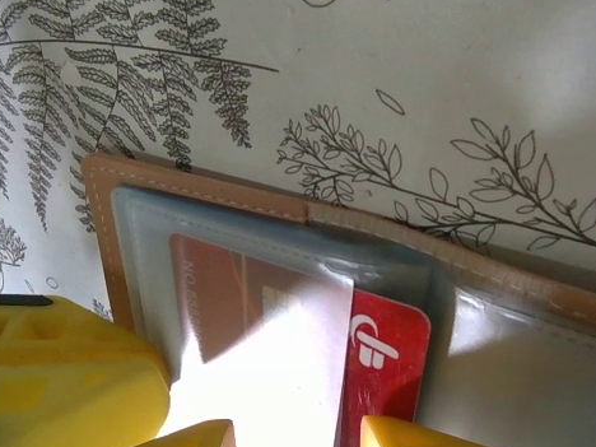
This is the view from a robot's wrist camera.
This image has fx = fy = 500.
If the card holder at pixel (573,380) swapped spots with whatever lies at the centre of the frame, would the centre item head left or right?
right

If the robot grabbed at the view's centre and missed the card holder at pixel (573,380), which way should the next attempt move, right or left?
right

